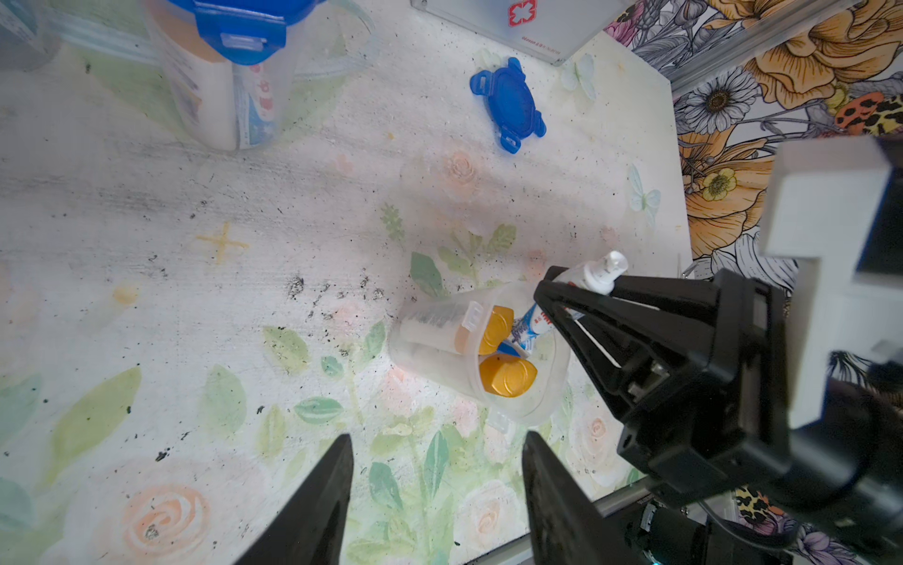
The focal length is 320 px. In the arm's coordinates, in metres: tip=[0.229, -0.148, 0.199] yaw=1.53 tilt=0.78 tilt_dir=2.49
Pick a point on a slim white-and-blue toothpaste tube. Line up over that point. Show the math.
Slim white-and-blue toothpaste tube: at (530, 323)
Going straight down, the gripper lands at: (325, 370)
Gap right in the picture ~ 0.104 m
Gap up in the picture ~ 0.035 m
Picture right, in the arm's axes = (cos(yaw), sin(yaw)) = (cos(1.53), sin(1.53)) = (0.041, 0.999)
Picture up, in the arm's axes = (-sin(yaw), cos(yaw)) = (-0.999, 0.041)
Move = gap right * picture right + gap up * picture up = 0.104 * (0.041, 0.999) + 0.035 * (-0.999, 0.041) = (-0.031, 0.105) m
New position = tip + move = (0.229, -0.148) + (-0.031, 0.105) = (0.198, -0.043) m
Length of the move = sqrt((-0.031)**2 + 0.105**2) = 0.109 m
Lined up before moving (within 0.02 m)? 0.109 >= 0.02, so no
